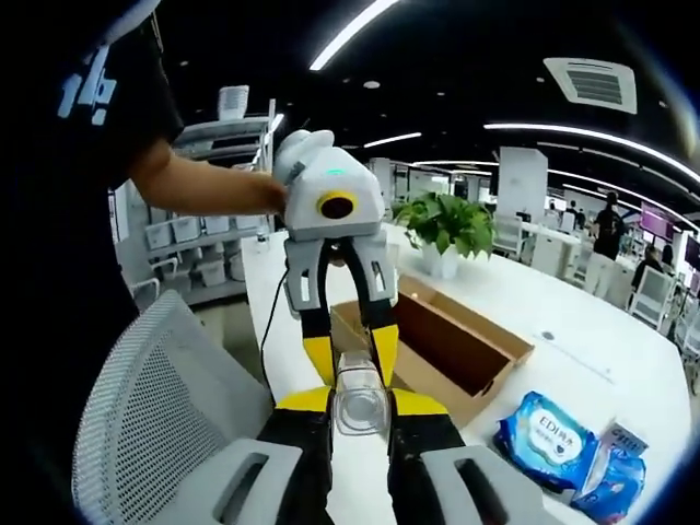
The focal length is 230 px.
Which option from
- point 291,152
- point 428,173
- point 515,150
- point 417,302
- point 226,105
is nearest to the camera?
point 291,152

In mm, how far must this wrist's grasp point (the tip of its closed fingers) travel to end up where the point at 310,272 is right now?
97

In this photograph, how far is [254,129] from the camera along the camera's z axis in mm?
1856

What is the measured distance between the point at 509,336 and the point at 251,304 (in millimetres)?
654

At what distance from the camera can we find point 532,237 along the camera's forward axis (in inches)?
105.43

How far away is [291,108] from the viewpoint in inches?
123.63

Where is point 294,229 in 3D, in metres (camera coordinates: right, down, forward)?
(-0.050, -0.040, 0.170)

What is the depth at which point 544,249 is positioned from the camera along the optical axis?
2308 mm

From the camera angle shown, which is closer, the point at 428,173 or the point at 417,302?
the point at 417,302

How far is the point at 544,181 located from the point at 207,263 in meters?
6.383

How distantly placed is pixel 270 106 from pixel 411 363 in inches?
89.11

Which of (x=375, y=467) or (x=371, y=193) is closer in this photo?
(x=371, y=193)

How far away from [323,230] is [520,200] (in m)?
5.661

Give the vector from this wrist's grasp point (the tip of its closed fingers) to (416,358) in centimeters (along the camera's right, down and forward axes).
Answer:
(9.4, 9.1, 28.6)

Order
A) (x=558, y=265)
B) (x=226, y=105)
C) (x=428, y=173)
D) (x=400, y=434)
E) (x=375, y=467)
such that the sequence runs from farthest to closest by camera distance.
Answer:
1. (x=428, y=173)
2. (x=558, y=265)
3. (x=226, y=105)
4. (x=375, y=467)
5. (x=400, y=434)

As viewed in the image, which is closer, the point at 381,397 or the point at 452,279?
the point at 381,397

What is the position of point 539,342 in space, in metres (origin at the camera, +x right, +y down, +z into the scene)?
(0.433, 0.150, 0.422)

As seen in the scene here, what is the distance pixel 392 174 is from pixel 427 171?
93.7cm

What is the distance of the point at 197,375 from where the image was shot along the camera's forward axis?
0.626 feet

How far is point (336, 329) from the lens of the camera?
0.415m

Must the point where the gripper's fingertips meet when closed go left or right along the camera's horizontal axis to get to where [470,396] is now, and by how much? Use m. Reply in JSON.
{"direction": "right", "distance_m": 0.170}

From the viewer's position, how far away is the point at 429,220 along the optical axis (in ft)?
2.329

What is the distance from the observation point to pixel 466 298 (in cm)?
65.1

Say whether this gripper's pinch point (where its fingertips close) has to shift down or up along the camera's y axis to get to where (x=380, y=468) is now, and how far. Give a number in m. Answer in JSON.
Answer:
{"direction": "down", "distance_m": 0.178}

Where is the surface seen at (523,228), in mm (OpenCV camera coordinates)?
(2312, -752, 2640)

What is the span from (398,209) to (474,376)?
605mm

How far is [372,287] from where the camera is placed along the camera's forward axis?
0.602 ft
